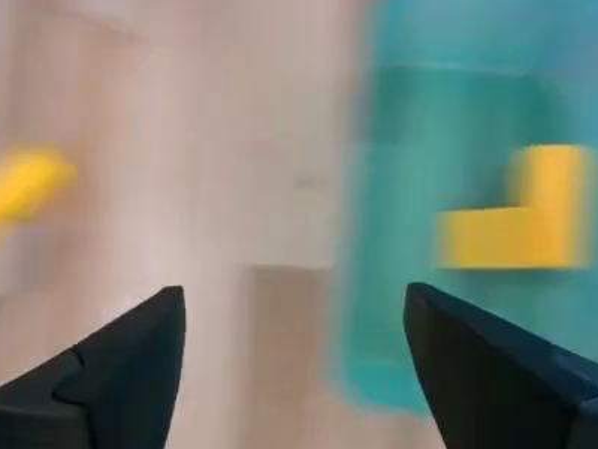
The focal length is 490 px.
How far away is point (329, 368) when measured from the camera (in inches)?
10.60

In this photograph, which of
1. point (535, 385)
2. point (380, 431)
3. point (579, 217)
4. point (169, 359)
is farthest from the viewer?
point (380, 431)

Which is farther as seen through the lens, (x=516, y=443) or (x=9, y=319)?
(x=9, y=319)

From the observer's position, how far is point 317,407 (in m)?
0.268

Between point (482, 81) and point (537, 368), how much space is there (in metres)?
0.244

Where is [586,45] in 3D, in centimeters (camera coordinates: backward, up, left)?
(-26.0, 9.1, -14.5)

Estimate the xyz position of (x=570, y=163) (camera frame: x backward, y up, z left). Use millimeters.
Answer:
(-247, 29, -130)

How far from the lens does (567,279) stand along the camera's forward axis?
0.270 m

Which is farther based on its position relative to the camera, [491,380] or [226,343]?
[226,343]

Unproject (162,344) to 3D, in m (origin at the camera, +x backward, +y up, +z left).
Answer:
(-0.084, -0.021, 0.024)

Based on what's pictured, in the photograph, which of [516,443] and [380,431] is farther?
[380,431]

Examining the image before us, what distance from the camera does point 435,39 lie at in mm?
267

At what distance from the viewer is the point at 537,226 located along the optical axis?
25.1 cm

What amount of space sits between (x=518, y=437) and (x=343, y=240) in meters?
0.205

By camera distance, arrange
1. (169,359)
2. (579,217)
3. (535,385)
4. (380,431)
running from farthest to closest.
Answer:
(380,431) → (579,217) → (169,359) → (535,385)

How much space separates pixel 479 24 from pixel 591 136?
9.0 cm

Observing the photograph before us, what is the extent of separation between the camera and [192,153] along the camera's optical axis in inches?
11.03

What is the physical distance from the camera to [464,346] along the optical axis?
84mm

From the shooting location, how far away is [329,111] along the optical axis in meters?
0.281

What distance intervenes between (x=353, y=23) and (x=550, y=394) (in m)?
0.260

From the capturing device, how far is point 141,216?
0.910 ft

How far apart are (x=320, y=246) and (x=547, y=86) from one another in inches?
6.04

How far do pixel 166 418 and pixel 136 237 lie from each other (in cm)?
20.3
